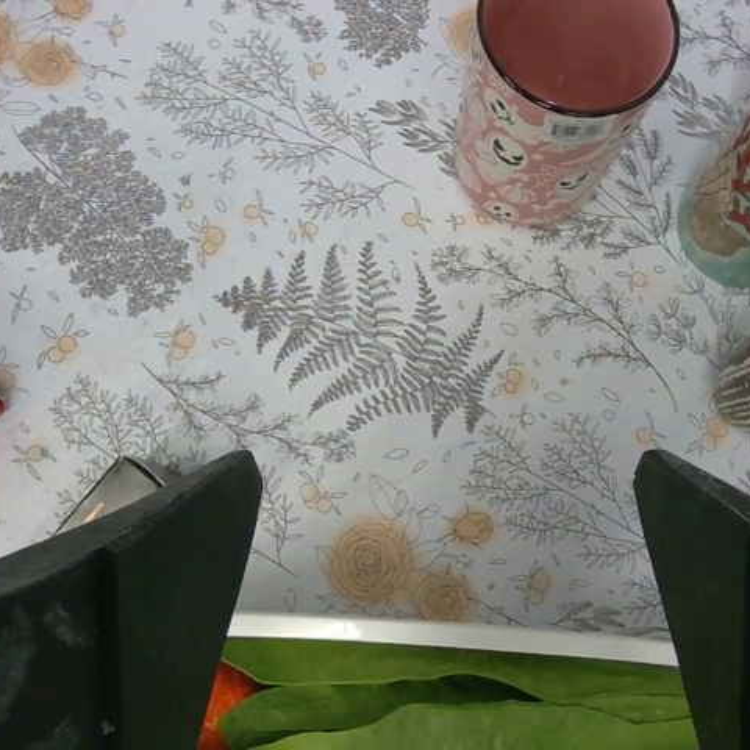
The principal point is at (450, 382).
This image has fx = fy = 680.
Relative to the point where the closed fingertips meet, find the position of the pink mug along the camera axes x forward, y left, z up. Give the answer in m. [0.122, -0.046, 0.127]
